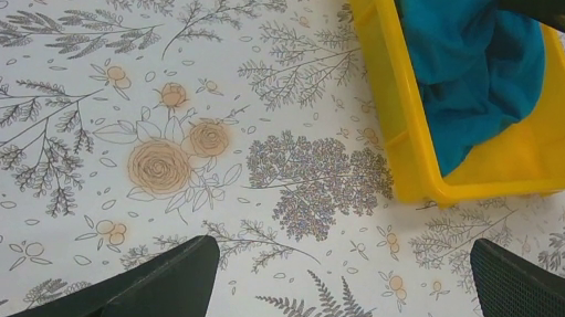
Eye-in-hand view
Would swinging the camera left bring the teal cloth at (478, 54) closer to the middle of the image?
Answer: No
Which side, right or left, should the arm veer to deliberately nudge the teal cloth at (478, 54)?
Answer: Right
